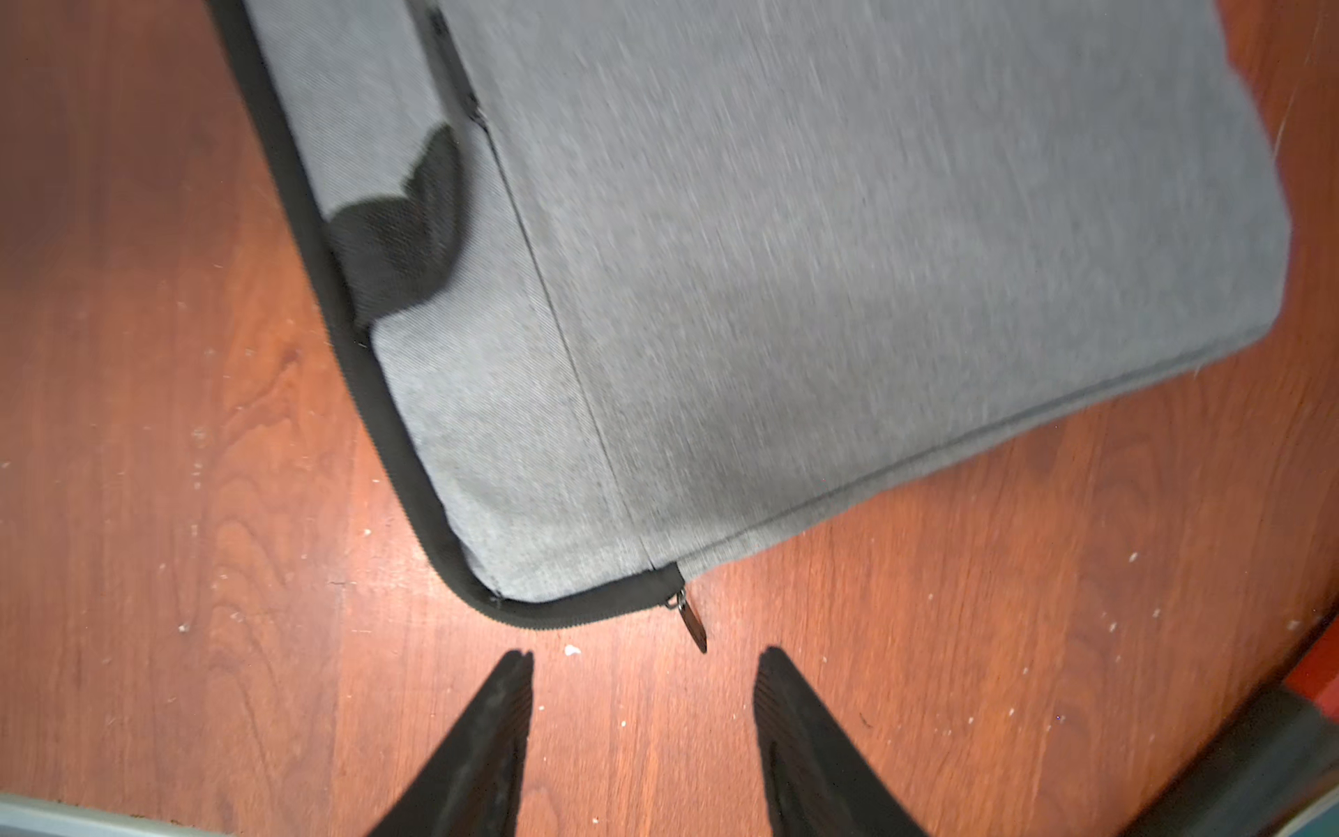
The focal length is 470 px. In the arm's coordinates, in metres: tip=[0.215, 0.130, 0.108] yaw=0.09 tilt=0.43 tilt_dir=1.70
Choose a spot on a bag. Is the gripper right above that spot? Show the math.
Bag: pixel (718, 259)
Going straight down, the gripper lands at: (663, 563)
Error right in the image ~ 0.018 m
Error up in the image ~ 0.097 m
Image right, in the arm's axes = (cos(yaw), sin(yaw)) = (cos(0.09), sin(0.09)) = (0.996, 0.090)
Image up, in the arm's axes = (-sin(yaw), cos(yaw)) = (-0.090, 0.996)
Move = error right * image right + error up * image up = 0.018 * (0.996, 0.090) + 0.097 * (-0.090, 0.996) = (0.009, 0.098) m
New position = tip + move = (0.215, 0.130) + (0.009, 0.098) = (0.224, 0.228) m
Distance to move = sqrt(0.009**2 + 0.098**2) = 0.098 m
Lined up (within 0.02 m)? 0.098 >= 0.02, so no
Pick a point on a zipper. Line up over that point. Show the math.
Zipper: pixel (699, 629)
Going straight down, the gripper lands at: (663, 563)
Error right in the image ~ 0.015 m
Error up in the image ~ -0.033 m
Image right, in the arm's axes = (cos(yaw), sin(yaw)) = (cos(0.09), sin(0.09)) = (0.996, 0.090)
Image up, in the arm's axes = (-sin(yaw), cos(yaw)) = (-0.090, 0.996)
Move = error right * image right + error up * image up = 0.015 * (0.996, 0.090) + (-0.033) * (-0.090, 0.996) = (0.018, -0.032) m
New position = tip + move = (0.215, 0.130) + (0.018, -0.032) = (0.233, 0.098) m
Distance to move = sqrt(0.018**2 + (-0.032)**2) = 0.037 m
Lined up to begin with (within 0.02 m)? 0.037 >= 0.02, so no
